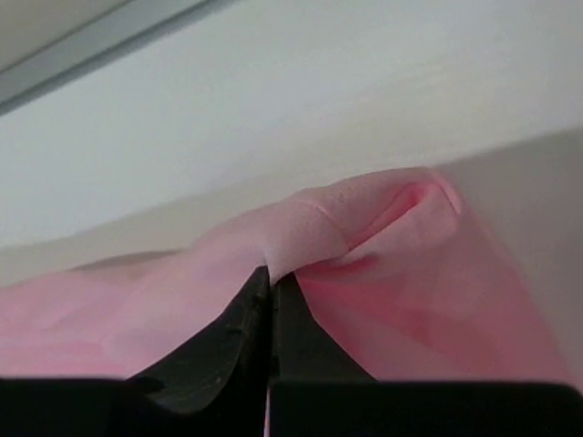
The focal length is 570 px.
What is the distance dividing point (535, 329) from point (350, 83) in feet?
0.397

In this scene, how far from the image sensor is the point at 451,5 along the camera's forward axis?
0.214 m

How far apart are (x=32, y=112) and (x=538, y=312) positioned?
33.5cm

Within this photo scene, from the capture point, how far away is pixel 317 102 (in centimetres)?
25.1

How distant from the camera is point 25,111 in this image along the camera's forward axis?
0.388 m

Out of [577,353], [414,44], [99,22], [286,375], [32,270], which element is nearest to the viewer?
[286,375]

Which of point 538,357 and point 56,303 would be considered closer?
point 538,357

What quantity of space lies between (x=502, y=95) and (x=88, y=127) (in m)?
0.246

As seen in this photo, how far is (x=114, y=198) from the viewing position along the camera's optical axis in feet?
1.100

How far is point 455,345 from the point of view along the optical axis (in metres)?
0.200

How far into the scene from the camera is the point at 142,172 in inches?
12.60

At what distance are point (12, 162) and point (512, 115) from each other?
0.338m

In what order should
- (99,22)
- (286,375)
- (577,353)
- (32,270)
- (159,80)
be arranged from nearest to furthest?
(286,375), (577,353), (159,80), (99,22), (32,270)

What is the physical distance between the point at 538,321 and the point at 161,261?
0.183 metres

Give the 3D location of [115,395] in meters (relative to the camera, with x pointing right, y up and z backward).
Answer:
(-0.011, -0.011, -0.035)

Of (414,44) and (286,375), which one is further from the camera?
(414,44)

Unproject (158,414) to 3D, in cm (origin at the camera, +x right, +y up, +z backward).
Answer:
(-1.0, -1.4, -4.3)

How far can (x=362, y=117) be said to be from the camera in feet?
0.783

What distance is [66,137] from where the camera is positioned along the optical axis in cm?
36.1

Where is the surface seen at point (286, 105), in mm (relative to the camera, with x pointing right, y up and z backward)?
(-2, 52, -261)

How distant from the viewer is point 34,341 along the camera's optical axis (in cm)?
31.1

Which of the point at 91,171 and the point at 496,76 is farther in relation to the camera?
the point at 91,171

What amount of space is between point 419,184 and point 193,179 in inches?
5.40
